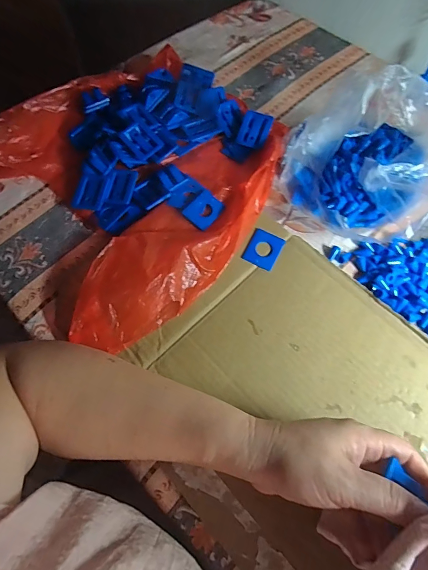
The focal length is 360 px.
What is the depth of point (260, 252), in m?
0.379
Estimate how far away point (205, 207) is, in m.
0.389
